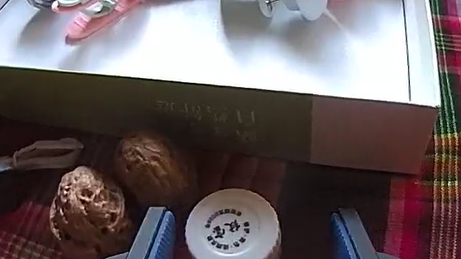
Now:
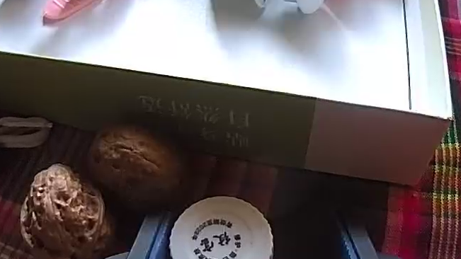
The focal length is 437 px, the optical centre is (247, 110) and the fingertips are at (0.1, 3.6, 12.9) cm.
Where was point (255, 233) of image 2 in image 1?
[263, 220]
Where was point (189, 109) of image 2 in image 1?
[200, 110]
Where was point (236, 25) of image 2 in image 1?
[245, 34]
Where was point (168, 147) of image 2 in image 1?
[181, 147]
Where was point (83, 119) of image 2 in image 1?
[107, 126]
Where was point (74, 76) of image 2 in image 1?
[97, 87]
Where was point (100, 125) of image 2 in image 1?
[122, 130]
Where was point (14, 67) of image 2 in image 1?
[41, 82]
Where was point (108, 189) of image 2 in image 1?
[128, 187]
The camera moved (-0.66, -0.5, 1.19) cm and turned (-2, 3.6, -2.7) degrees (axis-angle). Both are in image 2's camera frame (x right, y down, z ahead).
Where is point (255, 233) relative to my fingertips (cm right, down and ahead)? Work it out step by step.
Same point in image 1: (263, 220)
Lens distortion: small
Corrected for the turn = (263, 220) rotated by (2, -3.6, 2.7) degrees = (231, 204)
Shift in y = 204 - 233 = -29 px
Pixels from centre = 204 - 110 = 94 px
Depth = (focal length * move down - pixels from centre * move ahead) / shift = (437 * (-0.5) - 94 * 1.19) / (-29) = (-218.5 - 111.86) / (-29) = -330.36 / (-29) = 11.4 cm
Right of the camera = (x - centre x) * depth / focal length = (255 - 247) * 11.4 / 437 = 0.2 cm
Down from the camera = (y - centre y) * depth / focal length = (233 - 110) * 11.4 / 437 = 3.2 cm
From the fingertips = (right, down, depth) - fingertips = (0.2, 3.2, 11.4) - (0.1, 3.6, 12.9) = (0.1, -0.4, -1.5) cm
If I closed now, would that point be between the fingertips? yes
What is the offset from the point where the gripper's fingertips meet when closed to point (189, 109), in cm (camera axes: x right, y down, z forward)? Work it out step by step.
Same point in image 1: (200, 110)
Lens distortion: small
Corrected for the turn = (200, 110) rotated by (2, -3.6, 2.7) degrees = (172, 92)
Shift in x = 172 - 189 = -17 px
Pixels from centre = 172 - 247 = -75 px
Depth = (focal length * move right - pixels from centre * move ahead) / shift = (437 * (-0.66) - (-75) * 1.19) / (-17) = (-288.42 - (-89.25)) / (-17) = -199.17 / (-17) = 11.7 cm
Right of the camera = (x - centre x) * depth / focal length = (189 - 247) * 11.7 / 437 = -1.6 cm
Down from the camera = (y - centre y) * depth / focal length = (109 - 110) * 11.7 / 437 = 0.0 cm
From the fingertips = (right, down, depth) - fingertips = (-1.6, 0.0, 11.7) - (0.1, 3.6, 12.9) = (-1.7, -3.6, -1.2) cm
If I closed now, would that point be between the fingertips? no
